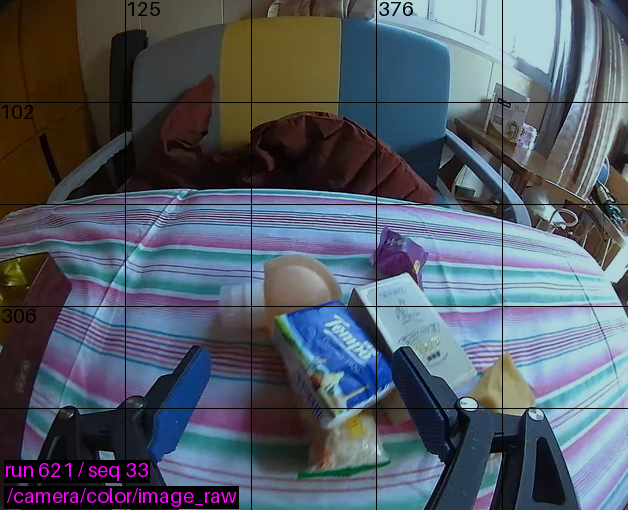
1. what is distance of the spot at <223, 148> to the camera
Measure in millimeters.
803 millimetres
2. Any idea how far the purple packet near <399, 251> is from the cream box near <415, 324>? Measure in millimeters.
93 millimetres
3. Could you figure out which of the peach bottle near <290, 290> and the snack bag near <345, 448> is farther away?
the peach bottle
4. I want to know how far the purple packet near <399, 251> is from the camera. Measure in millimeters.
241 millimetres
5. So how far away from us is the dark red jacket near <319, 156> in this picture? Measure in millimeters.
478 millimetres
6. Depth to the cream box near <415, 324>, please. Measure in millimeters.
164 millimetres
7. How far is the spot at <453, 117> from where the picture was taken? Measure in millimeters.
968 millimetres
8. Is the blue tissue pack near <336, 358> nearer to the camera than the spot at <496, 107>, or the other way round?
the blue tissue pack near <336, 358>
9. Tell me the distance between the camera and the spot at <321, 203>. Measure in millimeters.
343 millimetres
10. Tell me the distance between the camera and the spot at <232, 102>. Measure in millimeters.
716 millimetres
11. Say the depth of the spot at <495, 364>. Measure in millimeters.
160 millimetres
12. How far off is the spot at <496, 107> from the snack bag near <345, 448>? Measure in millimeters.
1182 millimetres
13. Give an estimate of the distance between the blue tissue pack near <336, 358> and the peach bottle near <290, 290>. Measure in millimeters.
69 millimetres
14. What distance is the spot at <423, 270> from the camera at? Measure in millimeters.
272 millimetres
